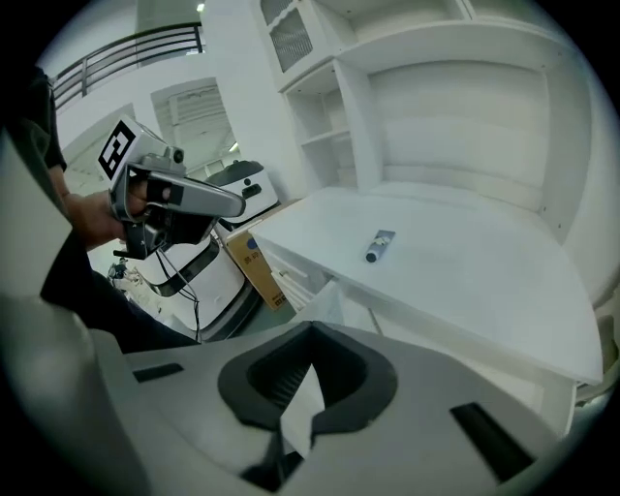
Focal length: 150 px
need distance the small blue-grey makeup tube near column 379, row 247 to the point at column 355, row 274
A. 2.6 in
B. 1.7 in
A.
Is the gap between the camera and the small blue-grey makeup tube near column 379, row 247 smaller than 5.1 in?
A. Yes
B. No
B.
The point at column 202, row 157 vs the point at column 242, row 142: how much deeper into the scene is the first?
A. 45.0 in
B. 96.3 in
B.
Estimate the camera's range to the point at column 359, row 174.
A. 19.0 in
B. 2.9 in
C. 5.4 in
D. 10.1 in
A.
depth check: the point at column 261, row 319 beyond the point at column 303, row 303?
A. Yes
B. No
A.
